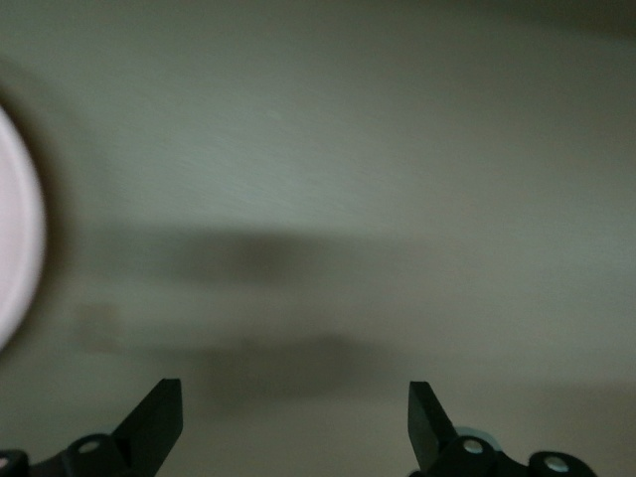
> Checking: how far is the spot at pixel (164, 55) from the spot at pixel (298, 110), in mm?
81 millimetres
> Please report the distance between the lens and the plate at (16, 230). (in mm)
193 millimetres
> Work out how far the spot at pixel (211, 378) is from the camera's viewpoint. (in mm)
229 millimetres
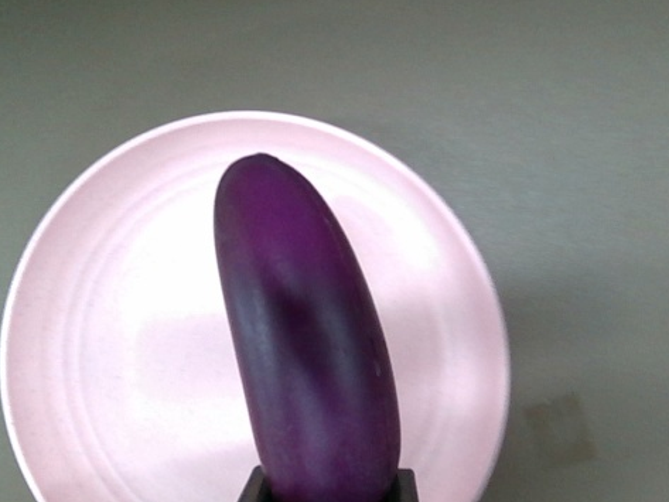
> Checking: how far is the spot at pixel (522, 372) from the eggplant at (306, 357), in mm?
120 millimetres
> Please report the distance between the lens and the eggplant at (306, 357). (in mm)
134 millimetres
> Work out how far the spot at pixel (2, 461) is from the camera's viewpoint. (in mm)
249 millimetres
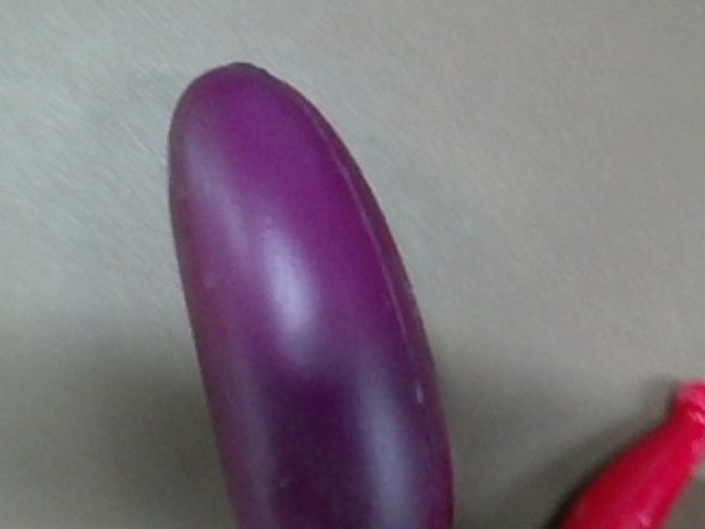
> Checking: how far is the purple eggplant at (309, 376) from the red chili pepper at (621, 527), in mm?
77 millimetres
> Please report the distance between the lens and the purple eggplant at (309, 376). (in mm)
130 millimetres
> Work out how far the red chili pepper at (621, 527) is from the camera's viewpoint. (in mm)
163 millimetres
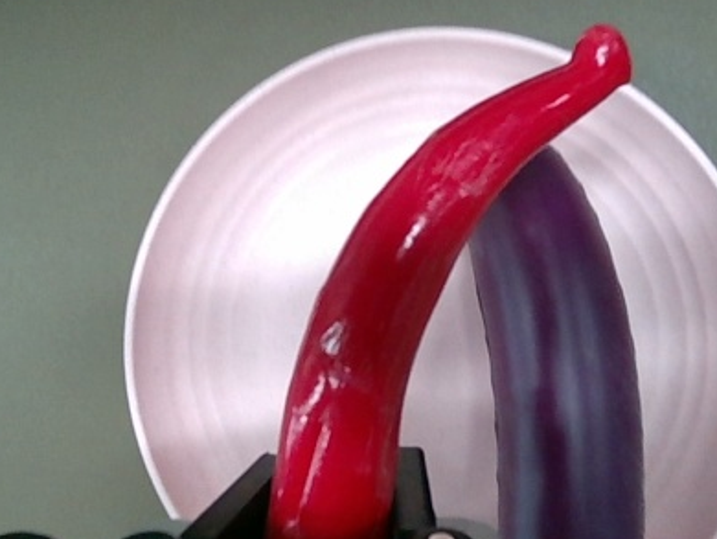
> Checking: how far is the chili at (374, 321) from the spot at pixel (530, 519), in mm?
93 millimetres
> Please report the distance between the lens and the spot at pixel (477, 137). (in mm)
134 millimetres
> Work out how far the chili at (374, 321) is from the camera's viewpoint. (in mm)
128 millimetres
